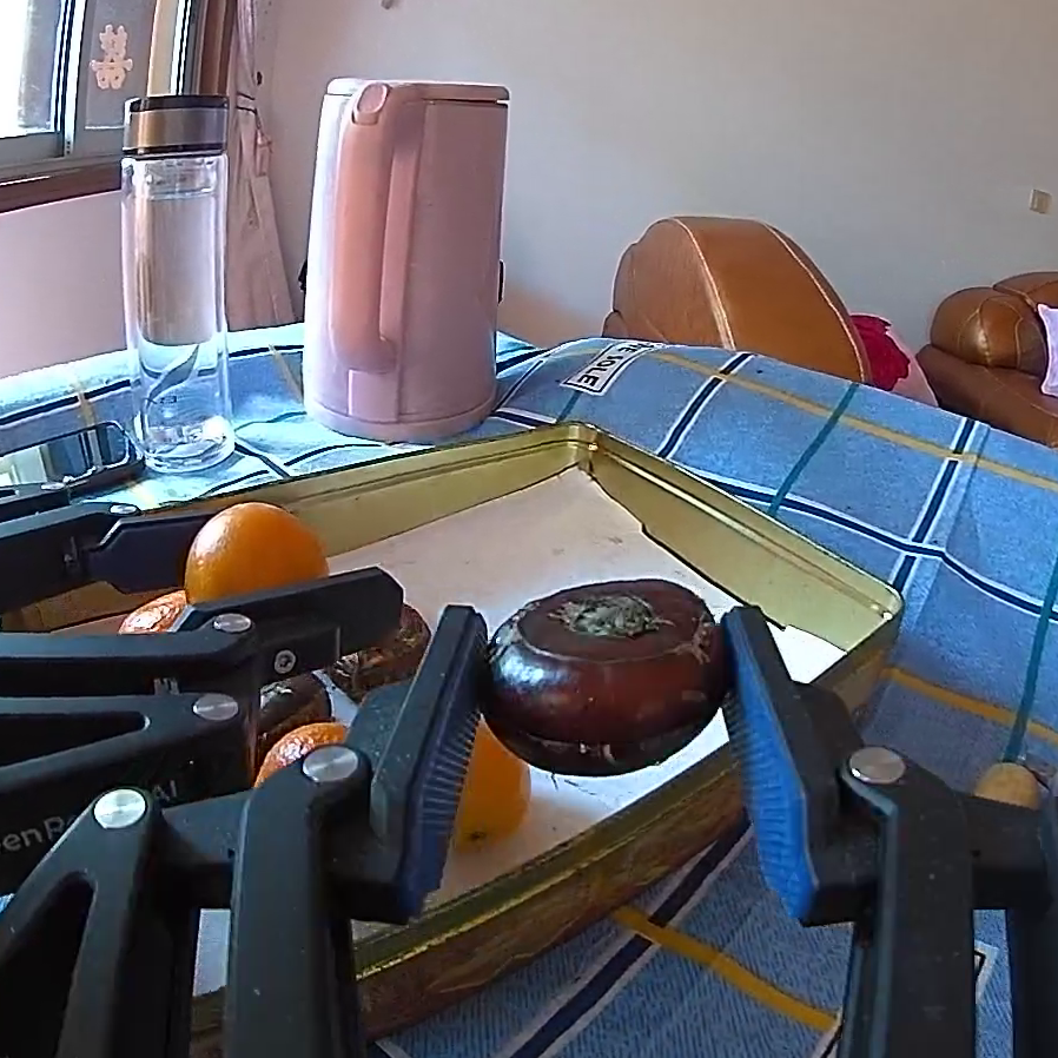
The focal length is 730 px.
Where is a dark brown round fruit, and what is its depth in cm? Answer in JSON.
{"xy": [603, 678], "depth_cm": 9.7}
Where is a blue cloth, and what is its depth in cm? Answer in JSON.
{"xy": [577, 1050], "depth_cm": 12.7}
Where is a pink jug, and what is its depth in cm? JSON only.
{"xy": [408, 183], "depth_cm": 37.9}
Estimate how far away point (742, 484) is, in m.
0.39
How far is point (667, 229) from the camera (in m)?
1.61
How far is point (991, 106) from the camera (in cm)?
222.3
